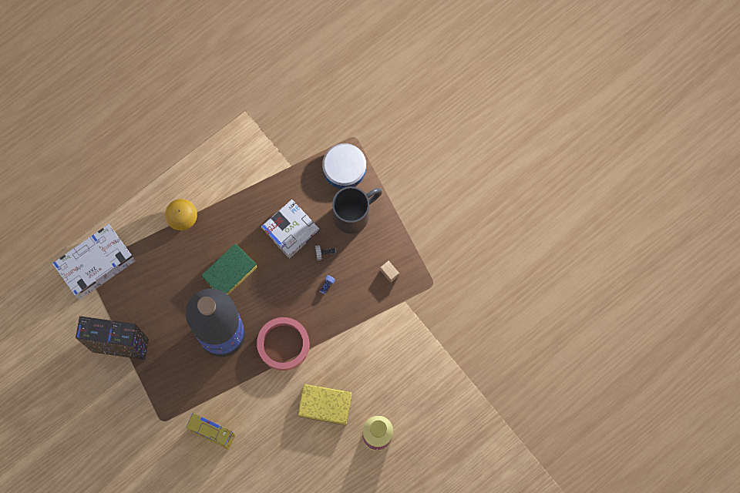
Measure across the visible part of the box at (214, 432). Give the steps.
True span ~ 8.7 cm
Edge pixels: (189, 421), (232, 441)
Apparent span = sqrt((232 - 189)**2 + (441 - 421)**2) = 47 px
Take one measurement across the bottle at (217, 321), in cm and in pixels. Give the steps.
True span ~ 8.3 cm
Edge pixels: (194, 333), (237, 312)
Apparent span = sqrt((237 - 194)**2 + (333 - 312)**2) = 48 px
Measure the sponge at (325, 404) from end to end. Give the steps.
True span ~ 9.1 cm
Edge pixels: (301, 400), (348, 408)
Apparent span = sqrt((348 - 301)**2 + (408 - 400)**2) = 48 px
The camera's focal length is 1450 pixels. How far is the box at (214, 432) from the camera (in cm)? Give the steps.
Distance = focal length * true span / apparent span = 1450 * 8.7 / 47 = 268.4 cm
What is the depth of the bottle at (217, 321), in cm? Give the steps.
Distance = focal length * true span / apparent span = 1450 * 8.3 / 48 = 250.7 cm
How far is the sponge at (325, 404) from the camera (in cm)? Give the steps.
Distance = focal length * true span / apparent span = 1450 * 9.1 / 48 = 274.9 cm
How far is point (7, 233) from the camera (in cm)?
345.1
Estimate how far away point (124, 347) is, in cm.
263.7
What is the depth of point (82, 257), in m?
2.758
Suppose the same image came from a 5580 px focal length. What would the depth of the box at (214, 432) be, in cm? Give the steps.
Distance = focal length * true span / apparent span = 5580 * 8.7 / 47 = 1032.9 cm
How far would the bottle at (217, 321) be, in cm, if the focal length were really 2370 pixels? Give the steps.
Distance = focal length * true span / apparent span = 2370 * 8.3 / 48 = 409.8 cm
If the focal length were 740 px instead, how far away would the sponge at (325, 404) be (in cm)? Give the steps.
Distance = focal length * true span / apparent span = 740 * 9.1 / 48 = 140.3 cm
